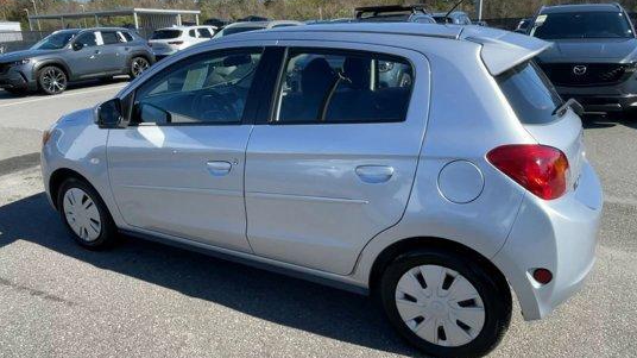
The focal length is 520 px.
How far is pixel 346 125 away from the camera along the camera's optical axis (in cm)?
272

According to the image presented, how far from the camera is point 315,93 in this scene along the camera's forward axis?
9.64 feet

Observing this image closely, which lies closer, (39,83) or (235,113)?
(235,113)

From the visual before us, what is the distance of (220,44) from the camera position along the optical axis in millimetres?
3249

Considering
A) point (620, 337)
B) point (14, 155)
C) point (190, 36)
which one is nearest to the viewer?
point (620, 337)

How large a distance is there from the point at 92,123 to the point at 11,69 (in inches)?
466

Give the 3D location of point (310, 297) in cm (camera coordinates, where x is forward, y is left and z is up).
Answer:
(342, 5, -78)

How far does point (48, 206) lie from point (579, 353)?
4917 mm

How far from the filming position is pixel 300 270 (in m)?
3.08

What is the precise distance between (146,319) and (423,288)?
172 cm

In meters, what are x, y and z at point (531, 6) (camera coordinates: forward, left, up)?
(38.11, -15.56, 12.56)

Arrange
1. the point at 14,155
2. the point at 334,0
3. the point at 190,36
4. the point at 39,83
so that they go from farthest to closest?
1. the point at 334,0
2. the point at 190,36
3. the point at 39,83
4. the point at 14,155

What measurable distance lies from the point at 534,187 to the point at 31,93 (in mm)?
15619

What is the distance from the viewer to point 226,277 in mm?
3709

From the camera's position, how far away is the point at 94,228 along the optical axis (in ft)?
13.3

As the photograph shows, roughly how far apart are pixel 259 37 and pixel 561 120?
178 cm

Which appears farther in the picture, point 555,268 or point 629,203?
point 629,203

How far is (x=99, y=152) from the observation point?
373 cm

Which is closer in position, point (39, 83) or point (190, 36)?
point (39, 83)

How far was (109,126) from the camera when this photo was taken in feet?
12.1

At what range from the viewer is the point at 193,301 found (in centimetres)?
340

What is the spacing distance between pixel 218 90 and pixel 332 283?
1.54 m

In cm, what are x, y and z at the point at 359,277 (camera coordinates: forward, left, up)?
(287, -23, -55)
